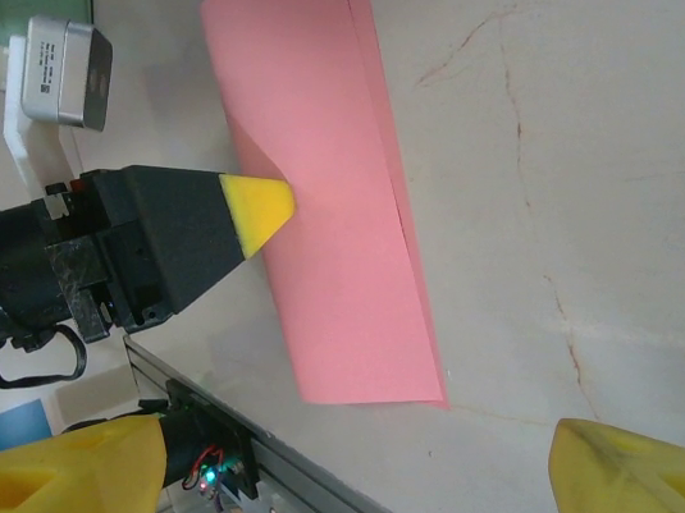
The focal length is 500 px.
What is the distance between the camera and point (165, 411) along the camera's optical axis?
55.9 centimetres

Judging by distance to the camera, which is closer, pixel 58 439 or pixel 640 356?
pixel 58 439

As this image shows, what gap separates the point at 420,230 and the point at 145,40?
29.7 centimetres

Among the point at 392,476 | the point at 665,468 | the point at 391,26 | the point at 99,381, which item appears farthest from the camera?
the point at 99,381

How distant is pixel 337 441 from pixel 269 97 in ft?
0.666

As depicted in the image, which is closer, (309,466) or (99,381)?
(309,466)

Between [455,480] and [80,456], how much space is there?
0.188 m

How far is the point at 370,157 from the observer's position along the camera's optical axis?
210 millimetres

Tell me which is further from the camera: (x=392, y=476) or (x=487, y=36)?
(x=392, y=476)

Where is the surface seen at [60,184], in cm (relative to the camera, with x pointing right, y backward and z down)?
(-11.6, -20.8, -3.0)

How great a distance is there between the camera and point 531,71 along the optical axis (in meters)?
0.146

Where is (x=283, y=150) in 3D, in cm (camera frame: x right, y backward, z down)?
(-3.0, -25.4, -5.3)

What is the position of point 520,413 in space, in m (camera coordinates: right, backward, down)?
(0.066, -0.183, 0.058)

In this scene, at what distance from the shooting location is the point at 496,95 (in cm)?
15.7

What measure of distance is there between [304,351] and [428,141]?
151 mm

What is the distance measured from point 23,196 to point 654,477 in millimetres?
777

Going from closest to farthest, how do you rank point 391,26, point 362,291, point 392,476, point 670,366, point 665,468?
point 665,468, point 670,366, point 391,26, point 362,291, point 392,476

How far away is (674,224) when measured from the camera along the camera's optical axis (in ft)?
0.414

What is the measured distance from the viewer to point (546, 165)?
0.150 metres

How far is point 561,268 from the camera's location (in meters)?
0.155

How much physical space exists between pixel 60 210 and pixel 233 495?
420 mm

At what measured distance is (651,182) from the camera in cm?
12.8

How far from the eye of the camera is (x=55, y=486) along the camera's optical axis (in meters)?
0.067
